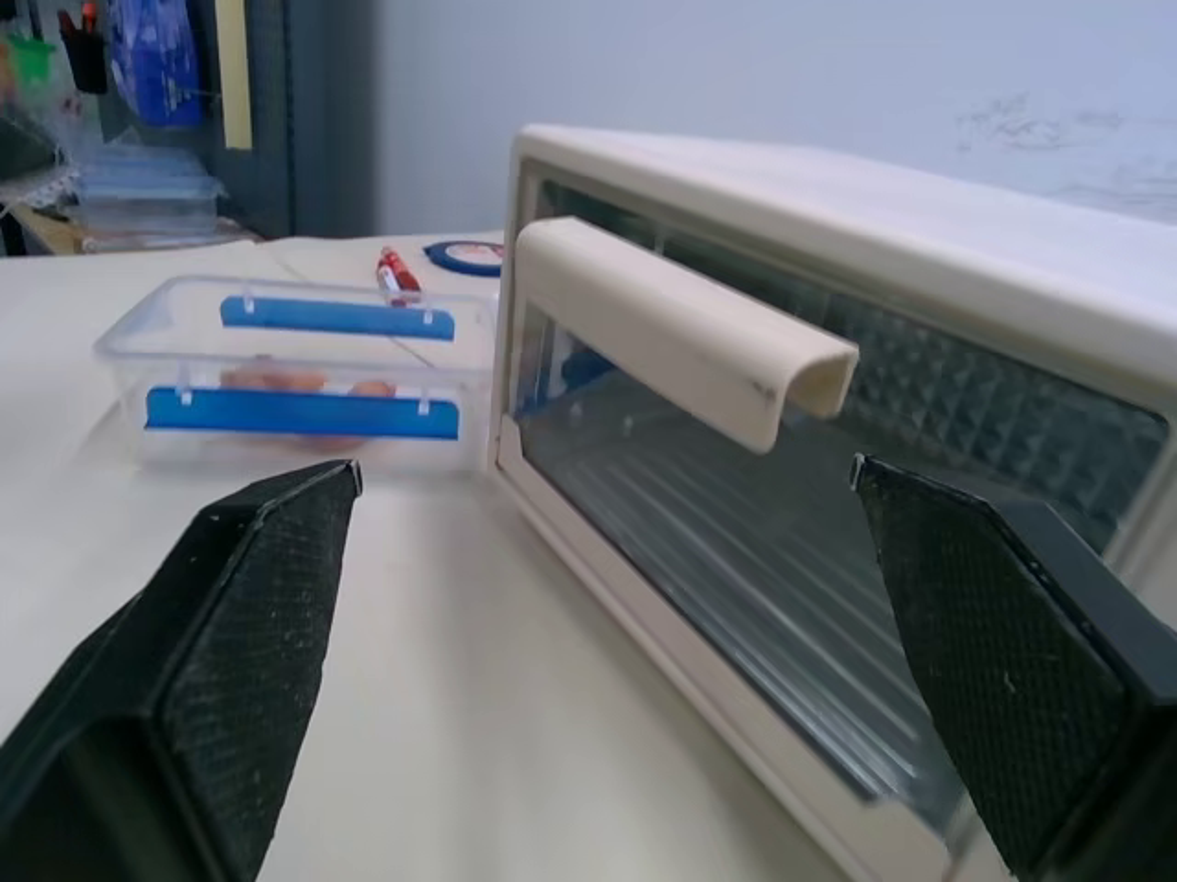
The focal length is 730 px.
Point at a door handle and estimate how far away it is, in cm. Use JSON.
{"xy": [681, 331], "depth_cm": 18.5}
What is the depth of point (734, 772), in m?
0.249
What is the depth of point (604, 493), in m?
0.340
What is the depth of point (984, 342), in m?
0.178
